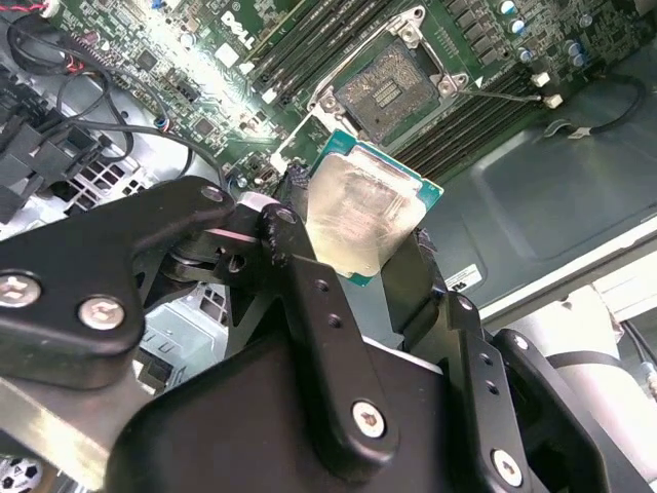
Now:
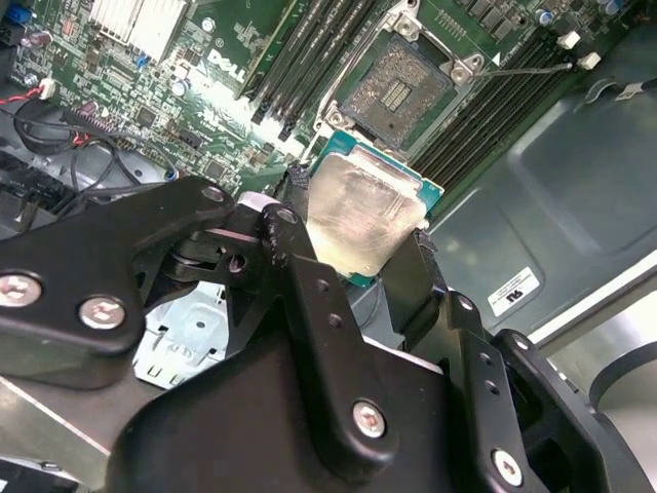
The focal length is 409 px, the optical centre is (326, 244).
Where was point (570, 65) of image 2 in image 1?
[539, 98]
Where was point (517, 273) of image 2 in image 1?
[464, 268]
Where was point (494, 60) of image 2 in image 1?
[476, 82]
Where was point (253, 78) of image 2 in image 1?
[263, 47]
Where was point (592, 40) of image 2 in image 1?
[558, 84]
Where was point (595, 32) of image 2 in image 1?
[562, 78]
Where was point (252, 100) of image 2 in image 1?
[255, 67]
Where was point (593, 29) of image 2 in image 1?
[561, 75]
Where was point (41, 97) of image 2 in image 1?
[42, 14]
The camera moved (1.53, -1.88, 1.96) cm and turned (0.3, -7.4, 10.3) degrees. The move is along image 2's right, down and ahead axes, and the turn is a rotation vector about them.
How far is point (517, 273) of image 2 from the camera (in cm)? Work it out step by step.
Match in image 1: (464, 268)
Lens distortion: small
Without the rotation = (464, 268) rotated by (-0.3, 7.4, -10.3) degrees = (528, 240)
Disparity in y = 240 - 273 = -33 px
Pixels from centre = 240 - 244 = -4 px
Depth = (focal length × move down - pixels from centre × move ahead) / disparity = (409 × (-1.88) - (-4) × 1.96) / (-33) = (-768.92 - (-7.84)) / (-33) = -761.08 / (-33) = 23.1 cm
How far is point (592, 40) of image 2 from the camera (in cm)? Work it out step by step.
Match in image 1: (558, 84)
Lens distortion: small
Without the rotation = (558, 84) rotated by (-0.3, 7.4, -10.3) degrees = (597, 26)
Disparity in y = 26 - 40 = -14 px
Pixels from centre = 26 - 244 = -218 px
Depth = (focal length × move down - pixels from centre × move ahead) / disparity = (409 × (-1.88) - (-218) × 1.96) / (-14) = (-768.92 - (-427.28)) / (-14) = -341.64 / (-14) = 24.4 cm
